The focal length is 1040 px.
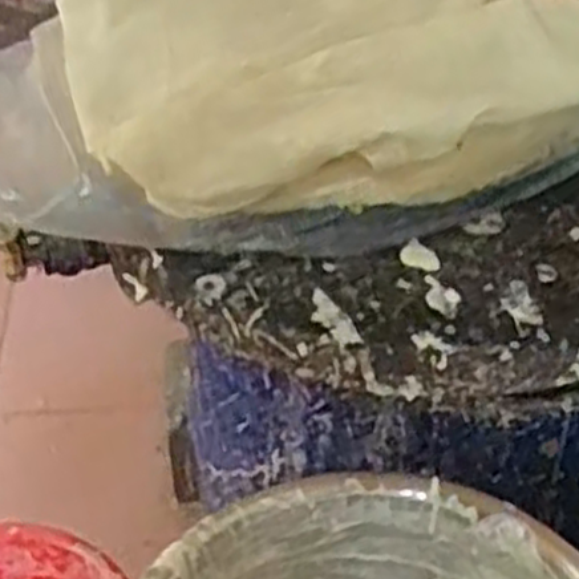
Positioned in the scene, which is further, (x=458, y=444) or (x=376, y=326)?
(x=458, y=444)

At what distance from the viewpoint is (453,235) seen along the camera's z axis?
2.849ft

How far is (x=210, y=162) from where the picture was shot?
82.9 centimetres

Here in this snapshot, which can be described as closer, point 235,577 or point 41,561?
point 235,577

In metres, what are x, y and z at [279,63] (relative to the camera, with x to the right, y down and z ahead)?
(-0.007, -0.186, 0.878)

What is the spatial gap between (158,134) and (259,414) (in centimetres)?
33.0

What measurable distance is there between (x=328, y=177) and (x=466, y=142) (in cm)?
11.3

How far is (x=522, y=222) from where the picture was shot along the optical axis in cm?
88.0

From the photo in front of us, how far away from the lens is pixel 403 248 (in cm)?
85.0

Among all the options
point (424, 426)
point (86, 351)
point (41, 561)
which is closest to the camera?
point (424, 426)

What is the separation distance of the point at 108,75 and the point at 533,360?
453 millimetres

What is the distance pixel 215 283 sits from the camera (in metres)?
0.857

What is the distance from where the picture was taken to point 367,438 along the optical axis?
94.5 cm

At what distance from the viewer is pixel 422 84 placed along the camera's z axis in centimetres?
82.9

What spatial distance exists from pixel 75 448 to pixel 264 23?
1143 millimetres

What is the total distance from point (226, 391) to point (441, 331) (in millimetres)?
313

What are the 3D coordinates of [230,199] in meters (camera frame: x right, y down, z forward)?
(-0.046, -0.071, 0.843)

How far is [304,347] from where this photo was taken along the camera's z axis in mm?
825

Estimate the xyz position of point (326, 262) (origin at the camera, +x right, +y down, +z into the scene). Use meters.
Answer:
(0.030, -0.022, 0.852)

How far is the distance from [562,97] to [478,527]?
36.2cm

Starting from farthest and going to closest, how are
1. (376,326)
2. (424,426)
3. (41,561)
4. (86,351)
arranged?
(86,351), (41,561), (424,426), (376,326)

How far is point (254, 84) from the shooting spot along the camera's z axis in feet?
2.852

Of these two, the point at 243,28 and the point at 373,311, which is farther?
the point at 243,28
